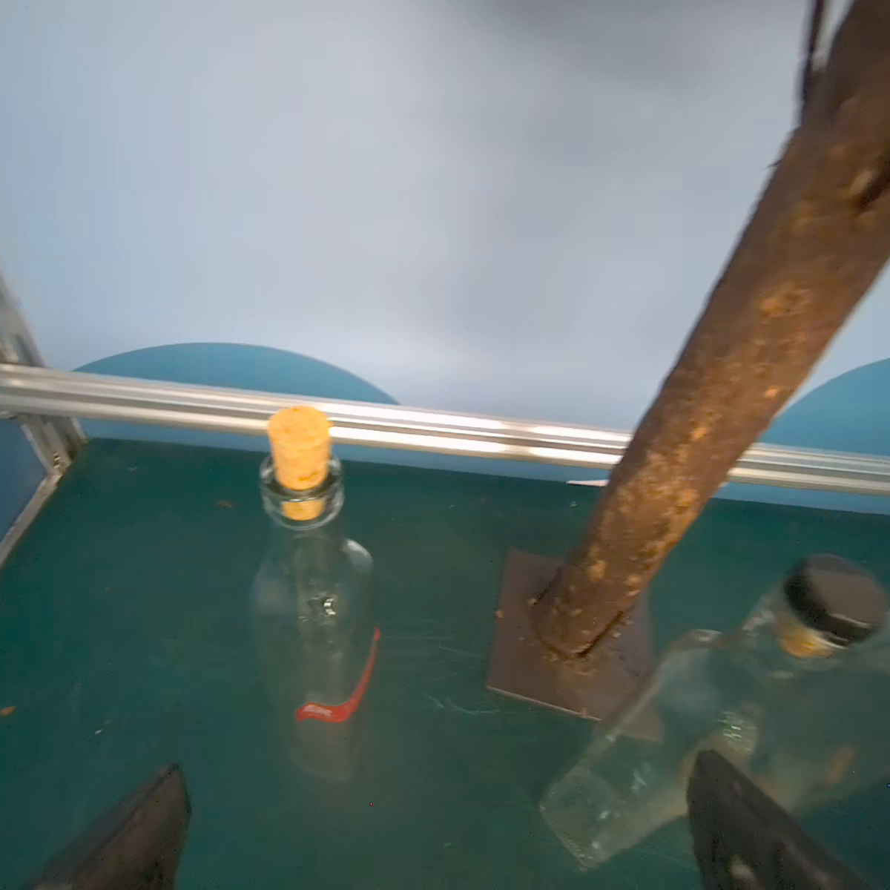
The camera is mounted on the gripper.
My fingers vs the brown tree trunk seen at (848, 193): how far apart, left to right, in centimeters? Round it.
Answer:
Right: 14 centimeters
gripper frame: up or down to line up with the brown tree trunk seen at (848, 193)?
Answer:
Up
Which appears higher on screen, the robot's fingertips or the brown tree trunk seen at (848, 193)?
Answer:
The brown tree trunk seen at (848, 193)
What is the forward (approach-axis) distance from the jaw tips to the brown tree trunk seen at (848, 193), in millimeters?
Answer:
Approximately 135 millimeters
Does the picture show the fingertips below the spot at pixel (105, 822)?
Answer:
No
